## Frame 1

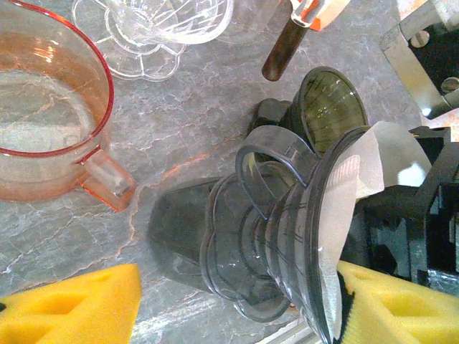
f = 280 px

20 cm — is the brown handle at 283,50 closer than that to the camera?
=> no
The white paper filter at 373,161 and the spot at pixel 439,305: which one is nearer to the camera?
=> the spot at pixel 439,305
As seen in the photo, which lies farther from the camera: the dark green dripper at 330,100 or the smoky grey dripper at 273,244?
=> the dark green dripper
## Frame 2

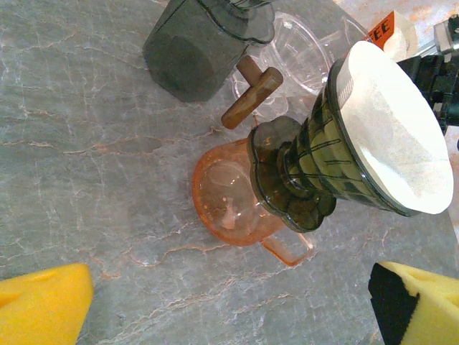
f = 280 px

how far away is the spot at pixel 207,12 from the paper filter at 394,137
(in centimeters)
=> roughly 16.3 cm
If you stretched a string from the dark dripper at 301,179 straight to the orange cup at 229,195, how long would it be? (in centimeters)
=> roughly 11.1 cm
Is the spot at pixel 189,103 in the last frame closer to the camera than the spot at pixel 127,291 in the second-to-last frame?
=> no
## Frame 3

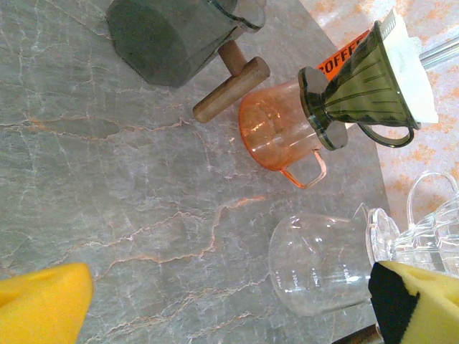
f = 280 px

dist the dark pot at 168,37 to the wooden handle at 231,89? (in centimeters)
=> roughly 6.3 cm
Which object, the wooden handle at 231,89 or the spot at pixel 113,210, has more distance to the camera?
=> the wooden handle at 231,89
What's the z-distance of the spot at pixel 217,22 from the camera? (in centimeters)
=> roughly 19.7 cm
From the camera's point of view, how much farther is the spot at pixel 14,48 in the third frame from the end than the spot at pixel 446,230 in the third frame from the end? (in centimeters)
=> roughly 8.9 cm
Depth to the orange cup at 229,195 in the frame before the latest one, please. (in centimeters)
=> roughly 29.1 cm
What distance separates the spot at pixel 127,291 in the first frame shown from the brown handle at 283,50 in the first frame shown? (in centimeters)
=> roughly 25.5 cm
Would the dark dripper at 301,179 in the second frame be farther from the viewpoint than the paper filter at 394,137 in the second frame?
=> yes
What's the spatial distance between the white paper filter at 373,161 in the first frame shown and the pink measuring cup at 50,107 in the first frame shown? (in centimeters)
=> roughly 21.7 cm
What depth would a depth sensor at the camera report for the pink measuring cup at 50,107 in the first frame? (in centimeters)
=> roughly 20.7 cm
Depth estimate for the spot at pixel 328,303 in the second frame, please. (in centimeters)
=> roughly 33.3 cm
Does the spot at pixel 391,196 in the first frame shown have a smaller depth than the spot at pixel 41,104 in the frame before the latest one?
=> yes
